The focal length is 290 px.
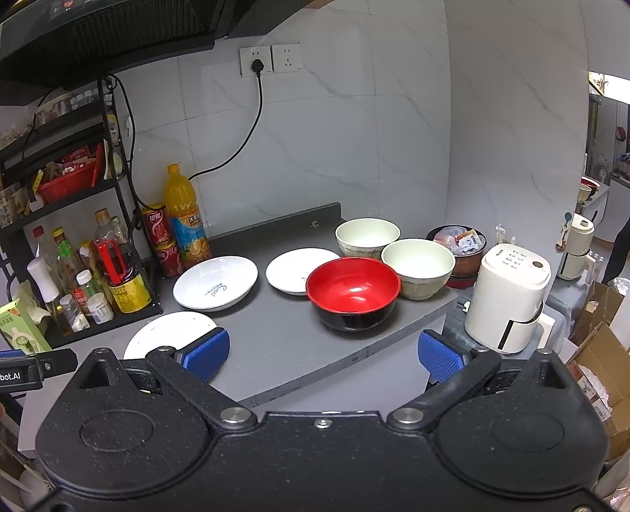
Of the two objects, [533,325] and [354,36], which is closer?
[533,325]

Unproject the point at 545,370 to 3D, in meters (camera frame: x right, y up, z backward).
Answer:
(0.073, -0.036, -0.070)

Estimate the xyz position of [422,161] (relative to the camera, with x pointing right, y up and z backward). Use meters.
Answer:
(0.378, 0.378, -1.031)

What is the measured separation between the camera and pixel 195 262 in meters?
0.703

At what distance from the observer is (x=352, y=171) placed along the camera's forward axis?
2.995 feet

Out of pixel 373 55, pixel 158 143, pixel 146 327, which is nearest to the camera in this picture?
pixel 146 327

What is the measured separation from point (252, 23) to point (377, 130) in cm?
53.8

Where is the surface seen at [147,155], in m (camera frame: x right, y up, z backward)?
(-0.446, 0.263, -0.607)

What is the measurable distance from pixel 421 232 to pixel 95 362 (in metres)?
1.242

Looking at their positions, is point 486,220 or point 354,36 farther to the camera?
point 486,220

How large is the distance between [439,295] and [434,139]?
0.721m

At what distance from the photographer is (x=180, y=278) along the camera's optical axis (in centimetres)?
63.7

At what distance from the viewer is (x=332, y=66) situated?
0.719 metres

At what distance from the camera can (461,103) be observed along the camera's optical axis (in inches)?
36.51

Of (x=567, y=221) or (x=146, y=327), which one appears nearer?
(x=146, y=327)

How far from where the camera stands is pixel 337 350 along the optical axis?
480 mm

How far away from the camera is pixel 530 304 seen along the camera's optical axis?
587 millimetres

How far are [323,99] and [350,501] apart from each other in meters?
0.881

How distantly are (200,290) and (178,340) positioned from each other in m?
0.167

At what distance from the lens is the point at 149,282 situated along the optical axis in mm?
554

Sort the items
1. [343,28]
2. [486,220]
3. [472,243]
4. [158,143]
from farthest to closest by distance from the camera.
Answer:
[486,220] > [472,243] > [343,28] > [158,143]

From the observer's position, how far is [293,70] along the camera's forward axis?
0.677 meters

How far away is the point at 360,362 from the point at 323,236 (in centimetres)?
42.5
